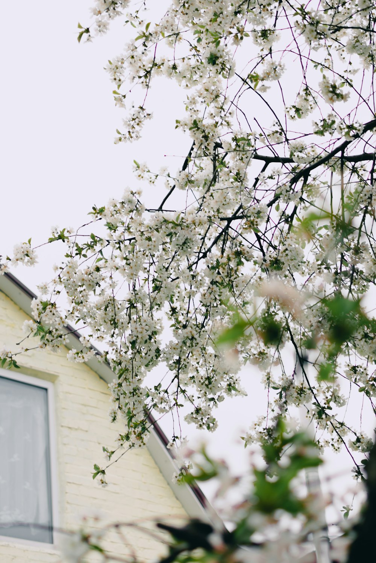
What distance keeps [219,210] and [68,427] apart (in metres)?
2.38

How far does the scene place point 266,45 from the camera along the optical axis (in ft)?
12.4

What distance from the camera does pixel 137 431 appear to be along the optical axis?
3797 millimetres

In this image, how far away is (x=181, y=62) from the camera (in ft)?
13.4

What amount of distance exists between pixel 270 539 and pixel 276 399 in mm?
2718

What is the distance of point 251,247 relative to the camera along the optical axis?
3.78 m

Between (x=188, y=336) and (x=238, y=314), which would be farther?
(x=188, y=336)

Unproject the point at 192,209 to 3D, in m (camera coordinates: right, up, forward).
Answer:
(0.03, 0.49, 3.78)

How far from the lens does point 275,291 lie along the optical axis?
75 centimetres

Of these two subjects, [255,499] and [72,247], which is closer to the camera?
[255,499]

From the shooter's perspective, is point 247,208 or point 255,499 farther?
point 247,208

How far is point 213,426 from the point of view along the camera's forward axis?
388 centimetres

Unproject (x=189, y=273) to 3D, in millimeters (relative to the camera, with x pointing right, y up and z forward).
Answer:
(9, 55, 3945)

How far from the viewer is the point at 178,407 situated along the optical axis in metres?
3.91

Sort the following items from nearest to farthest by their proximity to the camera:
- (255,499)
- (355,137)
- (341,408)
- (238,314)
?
(255,499), (238,314), (355,137), (341,408)

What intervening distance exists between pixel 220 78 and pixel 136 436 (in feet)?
8.46

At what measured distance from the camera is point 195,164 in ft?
13.4

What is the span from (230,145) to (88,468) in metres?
2.97

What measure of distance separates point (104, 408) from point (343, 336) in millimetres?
4605

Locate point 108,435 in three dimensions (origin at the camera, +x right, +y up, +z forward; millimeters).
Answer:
(-744, -1448, 5191)

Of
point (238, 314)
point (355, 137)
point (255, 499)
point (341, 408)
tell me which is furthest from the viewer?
point (341, 408)

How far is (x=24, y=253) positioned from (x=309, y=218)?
10.6ft

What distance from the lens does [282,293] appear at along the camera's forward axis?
74cm
